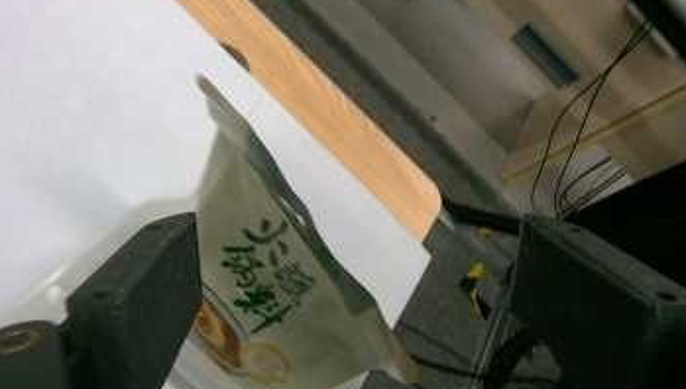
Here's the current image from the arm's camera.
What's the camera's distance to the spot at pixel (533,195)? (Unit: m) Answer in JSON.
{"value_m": 1.525}

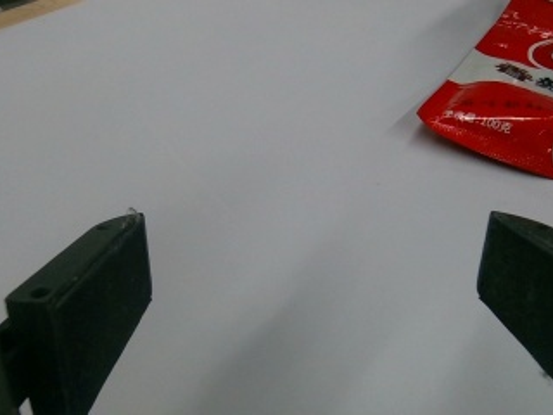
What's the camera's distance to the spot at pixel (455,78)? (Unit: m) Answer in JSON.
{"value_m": 0.263}

